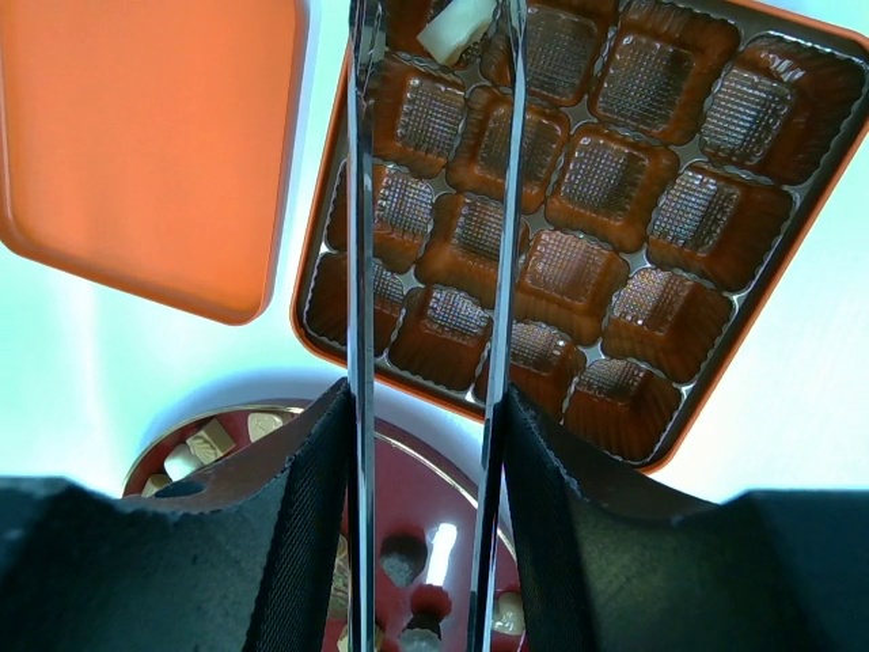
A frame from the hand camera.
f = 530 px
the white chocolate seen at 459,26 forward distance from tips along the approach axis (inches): 6
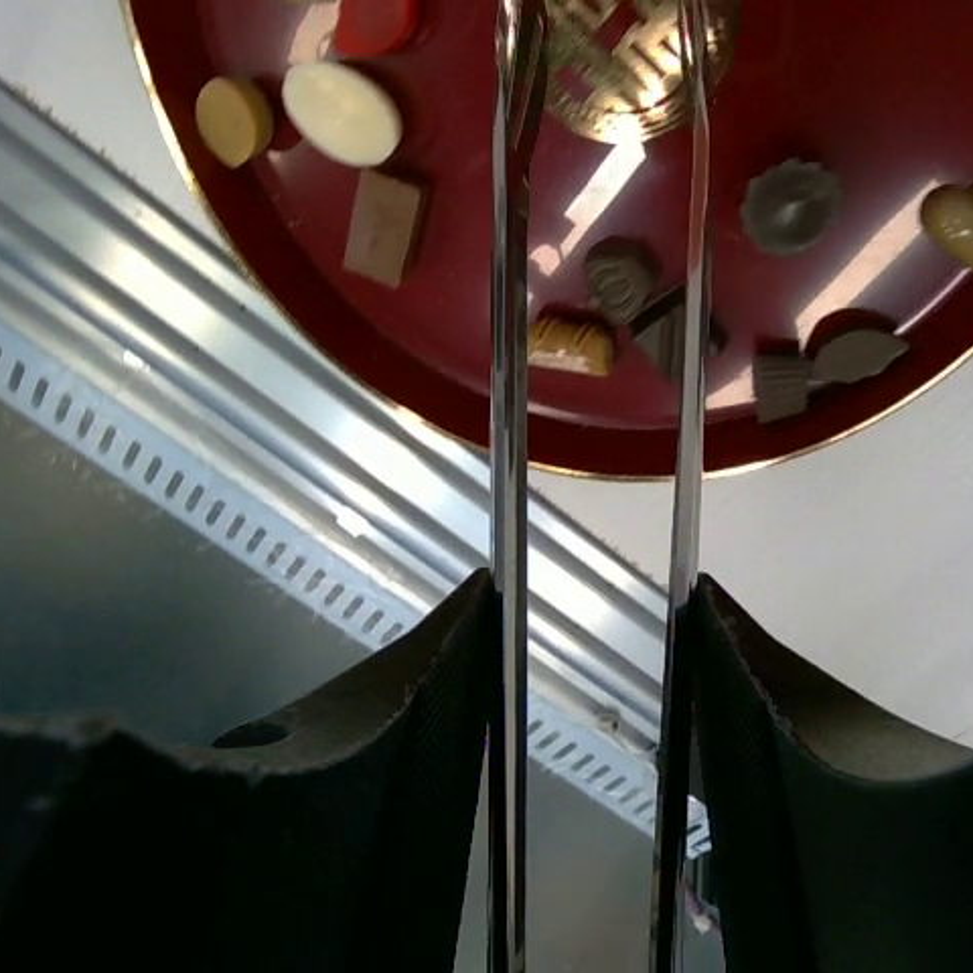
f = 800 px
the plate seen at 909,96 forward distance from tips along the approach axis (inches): 6
